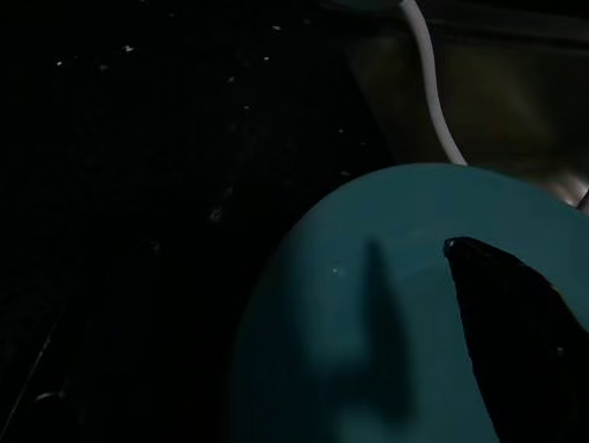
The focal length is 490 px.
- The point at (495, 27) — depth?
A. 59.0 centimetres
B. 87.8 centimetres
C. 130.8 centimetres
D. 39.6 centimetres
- D.
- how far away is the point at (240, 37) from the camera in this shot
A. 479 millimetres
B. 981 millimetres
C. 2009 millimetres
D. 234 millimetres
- D.
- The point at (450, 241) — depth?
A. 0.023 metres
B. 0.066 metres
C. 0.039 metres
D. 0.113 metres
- D.
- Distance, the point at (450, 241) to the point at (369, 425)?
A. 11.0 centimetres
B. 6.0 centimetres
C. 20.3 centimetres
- B.
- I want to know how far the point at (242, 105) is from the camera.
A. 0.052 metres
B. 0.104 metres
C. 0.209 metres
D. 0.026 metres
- C.
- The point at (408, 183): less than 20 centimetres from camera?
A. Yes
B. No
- A.
